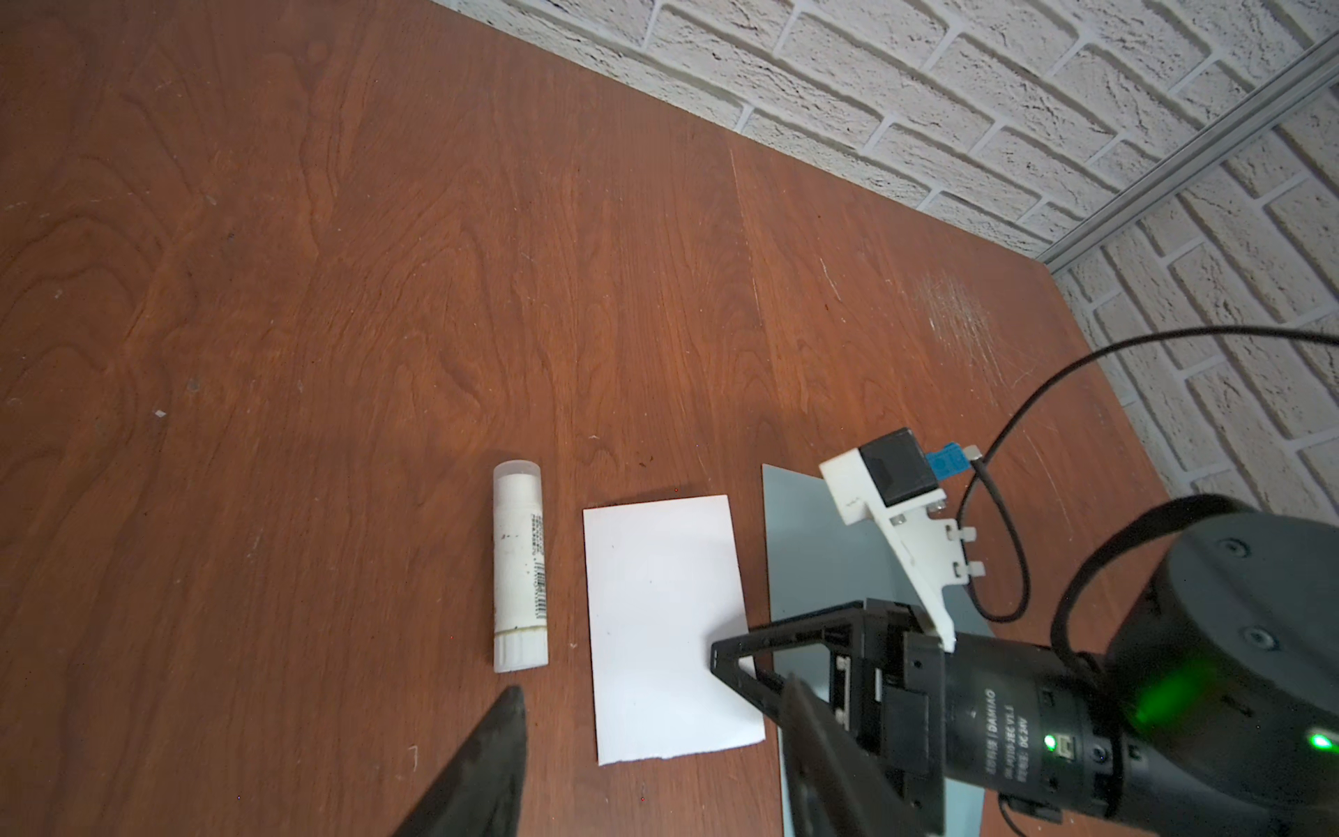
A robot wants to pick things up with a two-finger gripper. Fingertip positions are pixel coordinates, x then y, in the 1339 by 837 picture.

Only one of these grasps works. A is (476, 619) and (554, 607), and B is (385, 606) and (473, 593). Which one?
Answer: A

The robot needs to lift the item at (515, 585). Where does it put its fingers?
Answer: [[469, 567], [558, 561]]

